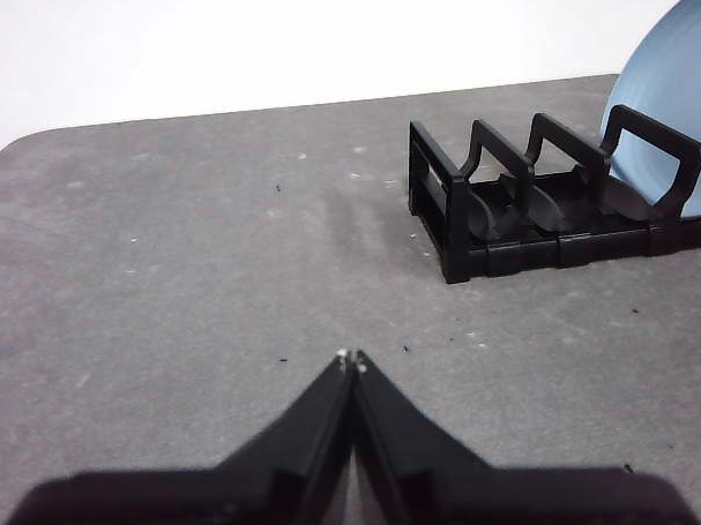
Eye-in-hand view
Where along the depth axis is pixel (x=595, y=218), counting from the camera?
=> ~39 cm.
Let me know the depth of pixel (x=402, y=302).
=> ~35 cm.
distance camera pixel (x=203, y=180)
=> ~54 cm.
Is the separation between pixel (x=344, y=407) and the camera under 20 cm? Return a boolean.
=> True
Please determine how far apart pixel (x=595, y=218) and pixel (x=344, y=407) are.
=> ~34 cm.
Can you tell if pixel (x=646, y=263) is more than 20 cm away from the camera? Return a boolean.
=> True
